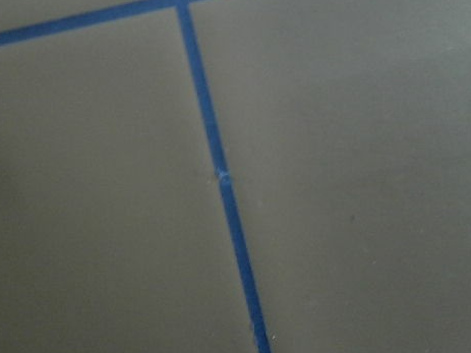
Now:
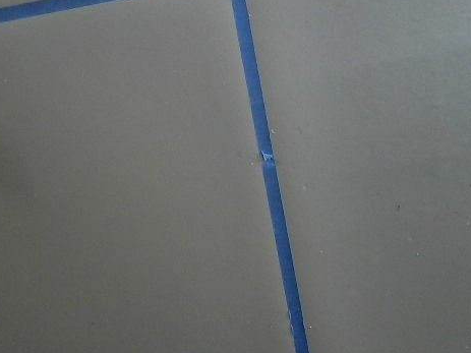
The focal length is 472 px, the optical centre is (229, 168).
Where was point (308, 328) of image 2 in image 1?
[271, 339]
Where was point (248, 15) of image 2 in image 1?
[198, 41]
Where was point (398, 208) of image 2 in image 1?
[351, 219]
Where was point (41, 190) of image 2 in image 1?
[5, 217]
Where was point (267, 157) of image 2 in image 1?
[222, 175]
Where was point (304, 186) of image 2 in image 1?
[260, 202]
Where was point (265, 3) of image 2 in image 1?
[213, 28]
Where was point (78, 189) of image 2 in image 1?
[41, 215]
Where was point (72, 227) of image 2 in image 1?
[37, 251]
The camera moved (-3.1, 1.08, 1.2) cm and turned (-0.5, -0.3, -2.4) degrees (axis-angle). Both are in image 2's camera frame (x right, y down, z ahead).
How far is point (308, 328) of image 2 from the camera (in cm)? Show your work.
Match in image 1: (271, 339)
Lens distortion: small
With the camera's turn undone = (271, 339) rotated by (0.5, 0.3, 2.4) degrees = (266, 336)
Parallax in x = 266 − 308 = -42 px
Pixels from centre = 266 − 229 = 37 px
Depth = (focal length × move right − pixels from centre × move ahead) ÷ parallax = (472 × (-3.1) − 37 × 1.2) ÷ (-42) = (-1463.2 − 44.4) ÷ (-42) = -1507.6 ÷ (-42) = 35.9 cm
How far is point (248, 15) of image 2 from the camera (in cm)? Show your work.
Match in image 1: (198, 41)
Lens distortion: small
With the camera's turn undone = (198, 41) rotated by (0.5, 0.3, 2.4) degrees = (206, 35)
Parallax in x = 206 − 248 = -42 px
Pixels from centre = 206 − 229 = -23 px
Depth = (focal length × move right − pixels from centre × move ahead) ÷ parallax = (472 × (-3.1) − (-23) × 1.2) ÷ (-42) = (-1463.2 − (-27.6)) ÷ (-42) = -1435.6 ÷ (-42) = 34.2 cm
